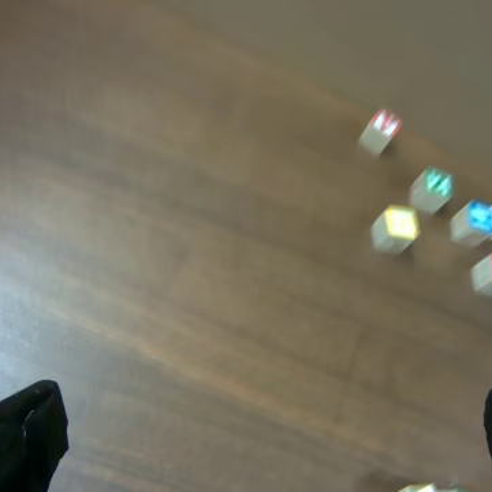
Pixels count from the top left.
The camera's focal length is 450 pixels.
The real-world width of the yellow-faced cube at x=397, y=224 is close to 44 millimetres.
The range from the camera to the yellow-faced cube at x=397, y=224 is 425 millimetres.
